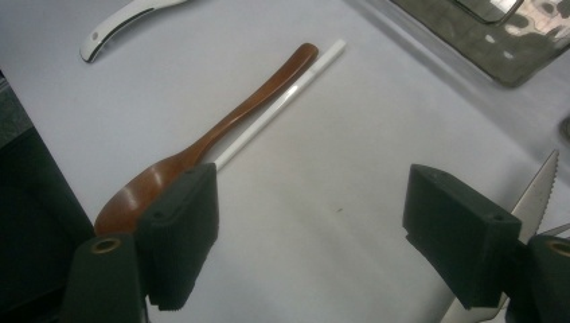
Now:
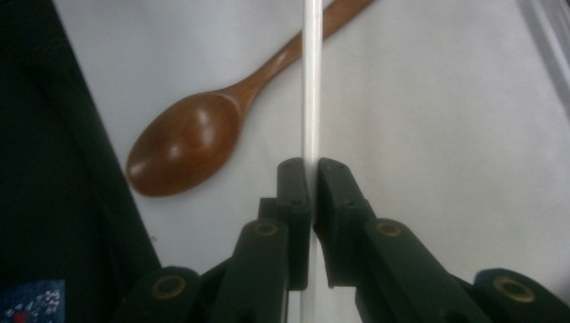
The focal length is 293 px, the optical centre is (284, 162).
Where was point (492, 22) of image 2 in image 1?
[347, 30]
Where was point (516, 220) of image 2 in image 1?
[429, 162]
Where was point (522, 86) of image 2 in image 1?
[387, 63]
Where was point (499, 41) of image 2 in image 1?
[357, 40]
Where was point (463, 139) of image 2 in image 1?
[358, 115]
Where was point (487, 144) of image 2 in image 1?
[379, 112]
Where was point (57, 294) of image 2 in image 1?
out of view
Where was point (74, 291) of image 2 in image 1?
out of view
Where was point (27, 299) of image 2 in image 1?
out of view
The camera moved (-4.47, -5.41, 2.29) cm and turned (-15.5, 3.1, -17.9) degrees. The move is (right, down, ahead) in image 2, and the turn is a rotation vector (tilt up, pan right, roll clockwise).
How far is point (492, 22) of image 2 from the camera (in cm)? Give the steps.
Match in image 1: (347, 30)
Lens distortion: small
Without the rotation = (347, 30) rotated by (15.5, -3.1, 17.9) degrees = (397, -47)
Parallax in x = 397 - 492 = -95 px
Pixels from centre = 397 - 284 = 113 px
Depth = (focal length * move right - pixels from centre * move ahead) / parallax = (293 * (-4.47) - 113 * 2.29) / (-95) = (-1309.71 - 258.77) / (-95) = -1568.48 / (-95) = 16.5 cm
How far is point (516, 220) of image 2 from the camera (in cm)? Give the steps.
Match in image 1: (429, 162)
Lens distortion: small
Without the rotation = (429, 162) rotated by (15.5, -3.1, 17.9) degrees = (417, 126)
Parallax in x = 417 - 516 = -99 px
Pixels from centre = 417 - 284 = 133 px
Depth = (focal length * move right - pixels from centre * move ahead) / parallax = (293 * (-4.47) - 133 * 2.29) / (-99) = (-1309.71 - 304.57) / (-99) = -1614.28 / (-99) = 16.3 cm
